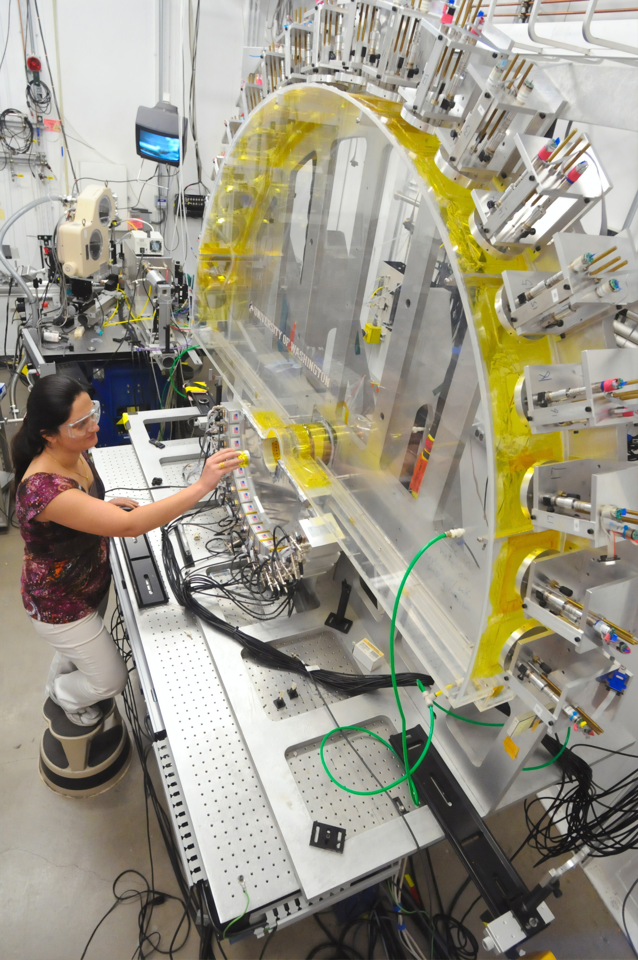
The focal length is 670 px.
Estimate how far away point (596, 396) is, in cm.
138.5
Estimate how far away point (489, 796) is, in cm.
196.1
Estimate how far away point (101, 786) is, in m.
3.029
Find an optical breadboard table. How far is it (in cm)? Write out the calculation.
Pixel: (224, 755)
Edge pixels: (93, 452), (316, 909)
Apparent size = √((316 - 93)² + (909 - 452)²) = 509 px
Physical size ≈ 157.6 cm
Depth = focal length × physical size / apparent size = 670 × 157.6 / 509 = 207.4 cm
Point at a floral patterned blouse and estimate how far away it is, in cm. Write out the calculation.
Pixel: (59, 555)
Edge pixels: (44, 474), (71, 620)
Apparent size = √((71 - 44)² + (620 - 474)²) = 148 px
Physical size ≈ 55.8 cm
Depth = focal length × physical size / apparent size = 670 × 55.8 / 148 = 252.6 cm
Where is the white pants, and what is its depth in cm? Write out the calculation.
Pixel: (83, 661)
Edge pixels: (73, 620), (93, 703)
Apparent size = √((93 - 73)² + (703 - 620)²) = 85 px
Physical size ≈ 33.9 cm
Depth = focal length × physical size / apparent size = 670 × 33.9 / 85 = 267.2 cm
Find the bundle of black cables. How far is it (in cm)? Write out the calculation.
Pixel: (269, 650)
Edge pixels: (167, 579), (430, 685)
Apparent size = √((430 - 167)² + (685 - 579)²) = 284 px
Physical size ≈ 100.6 cm
Depth = focal length × physical size / apparent size = 670 × 100.6 / 284 = 237.3 cm
